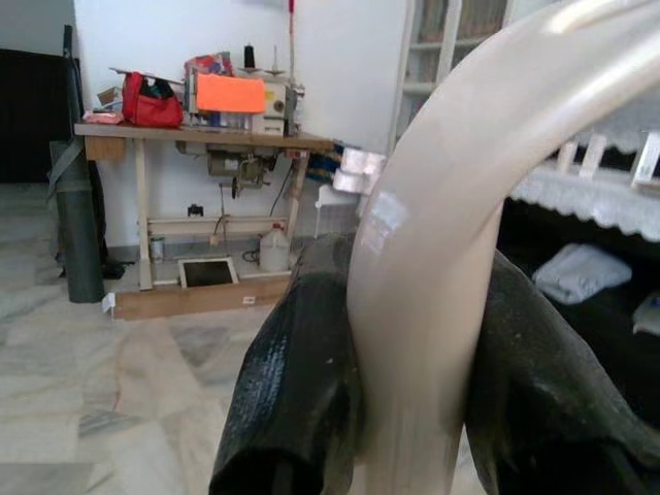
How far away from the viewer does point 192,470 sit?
1.019m

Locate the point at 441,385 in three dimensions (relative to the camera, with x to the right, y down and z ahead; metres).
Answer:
(0.018, 0.023, 0.065)

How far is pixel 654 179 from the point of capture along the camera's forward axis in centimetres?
129.3

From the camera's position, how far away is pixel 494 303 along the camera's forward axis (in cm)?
6.8

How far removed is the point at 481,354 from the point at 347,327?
0.022 meters

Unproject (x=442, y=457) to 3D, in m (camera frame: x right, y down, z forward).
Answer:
(0.021, 0.039, 0.075)

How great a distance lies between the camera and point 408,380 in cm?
6.4

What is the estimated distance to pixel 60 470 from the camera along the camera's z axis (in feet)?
3.230

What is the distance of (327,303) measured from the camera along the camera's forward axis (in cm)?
6.4

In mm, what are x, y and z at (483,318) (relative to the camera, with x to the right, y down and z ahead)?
(25, 12, 66)

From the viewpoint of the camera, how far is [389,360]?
63mm

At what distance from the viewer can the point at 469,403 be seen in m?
0.069

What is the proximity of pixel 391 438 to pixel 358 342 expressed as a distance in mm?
20

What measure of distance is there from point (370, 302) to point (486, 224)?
20 mm

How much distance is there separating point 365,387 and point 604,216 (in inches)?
56.07

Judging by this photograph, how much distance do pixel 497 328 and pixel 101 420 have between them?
1.329m

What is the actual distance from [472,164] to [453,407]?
0.130 ft

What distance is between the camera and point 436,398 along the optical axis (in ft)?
0.217
